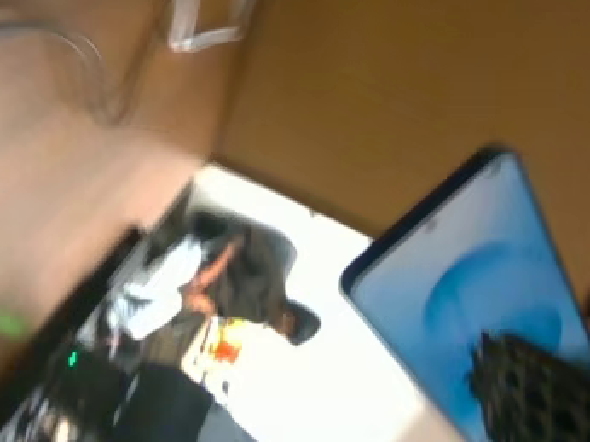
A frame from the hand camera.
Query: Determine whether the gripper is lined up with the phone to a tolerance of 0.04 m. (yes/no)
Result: no
